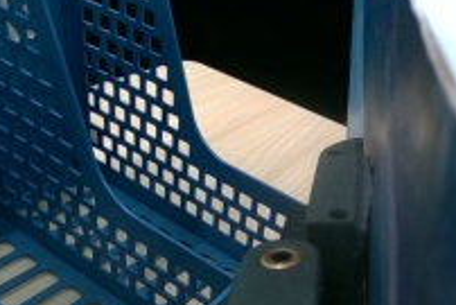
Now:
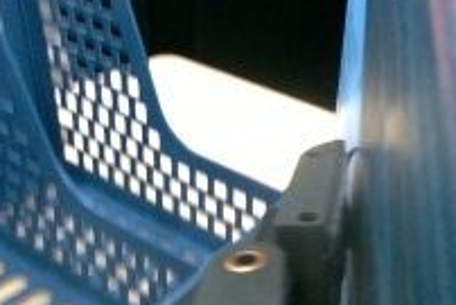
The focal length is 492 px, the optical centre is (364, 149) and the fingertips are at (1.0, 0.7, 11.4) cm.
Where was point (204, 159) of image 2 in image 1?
[232, 168]
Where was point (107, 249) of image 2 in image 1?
[137, 249]
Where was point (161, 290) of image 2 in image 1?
[188, 291]
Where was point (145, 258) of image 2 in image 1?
[172, 260]
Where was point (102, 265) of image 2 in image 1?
[132, 265]
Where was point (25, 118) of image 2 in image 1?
[72, 123]
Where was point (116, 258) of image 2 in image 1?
[145, 259]
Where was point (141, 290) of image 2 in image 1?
[168, 291]
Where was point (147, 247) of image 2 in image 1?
[175, 248]
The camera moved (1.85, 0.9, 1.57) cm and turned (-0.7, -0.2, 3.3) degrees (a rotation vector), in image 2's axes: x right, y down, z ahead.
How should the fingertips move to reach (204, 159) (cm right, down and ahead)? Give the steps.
Same point in image 1: (232, 168)
Lens distortion: small
Corrected for the turn = (232, 168) rotated by (0.7, 0.2, -3.3) degrees = (235, 169)
Parallax in x = 235 − 204 = 31 px
Pixels from centre = 235 − 364 = -129 px
Depth = (focal length × move right − pixels from centre × move ahead) / parallax = (492 × 1.85 − (-129) × 1.57) / 31 = (910.2 − (-202.53)) / 31 = 1112.73 / 31 = 35.9 cm
Right of the camera = (x − centre x) × depth / focal length = (204 − 364) × 35.9 / 492 = -11.7 cm
Down from the camera = (y − centre y) × depth / focal length = (159 − 149) × 35.9 / 492 = 0.7 cm
From the fingertips = (right, down, depth) − fingertips = (-11.7, 0.7, 35.9) − (1.0, 0.7, 11.4) = (-12.7, 0.0, 24.5) cm
Between the fingers? no
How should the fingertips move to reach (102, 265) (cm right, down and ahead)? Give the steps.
Same point in image 1: (132, 265)
Lens distortion: small
Corrected for the turn = (132, 265) rotated by (0.7, 0.2, -3.3) degrees = (142, 272)
Parallax in x = 142 − 102 = 40 px
Pixels from centre = 142 − 364 = -222 px
Depth = (focal length × move right − pixels from centre × move ahead) / parallax = (492 × 1.85 − (-222) × 1.57) / 40 = (910.2 − (-348.54)) / 40 = 1258.74 / 40 = 31.5 cm
Right of the camera = (x − centre x) × depth / focal length = (102 − 364) × 31.5 / 492 = -16.8 cm
Down from the camera = (y − centre y) × depth / focal length = (265 − 149) × 31.5 / 492 = 7.4 cm
From the fingertips = (right, down, depth) − fingertips = (-16.8, 7.4, 31.5) − (1.0, 0.7, 11.4) = (-17.8, 6.7, 20.1) cm
Between the fingers? no
